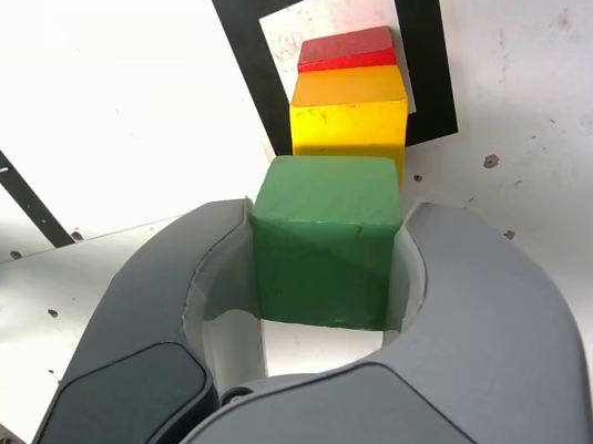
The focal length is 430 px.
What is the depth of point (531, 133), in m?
0.222
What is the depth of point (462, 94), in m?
0.216
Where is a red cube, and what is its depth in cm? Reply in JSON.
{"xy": [347, 50], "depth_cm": 18.5}
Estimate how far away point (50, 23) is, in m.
0.225
